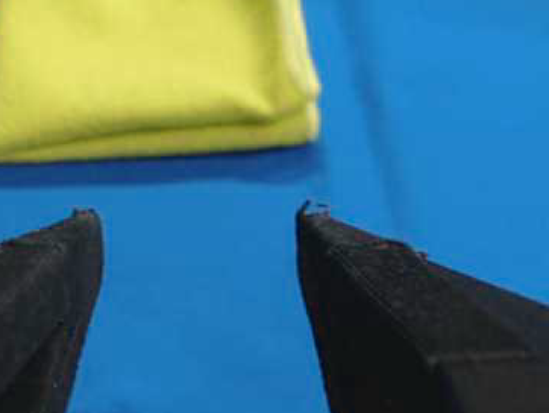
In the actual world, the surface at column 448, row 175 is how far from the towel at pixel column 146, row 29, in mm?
144 millimeters
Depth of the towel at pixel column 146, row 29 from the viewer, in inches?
16.5 inches
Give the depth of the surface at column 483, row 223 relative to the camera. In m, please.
0.372 meters
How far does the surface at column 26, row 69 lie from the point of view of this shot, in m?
0.401 meters
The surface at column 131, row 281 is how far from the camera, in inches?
13.7 inches
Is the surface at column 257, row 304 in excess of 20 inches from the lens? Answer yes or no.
no
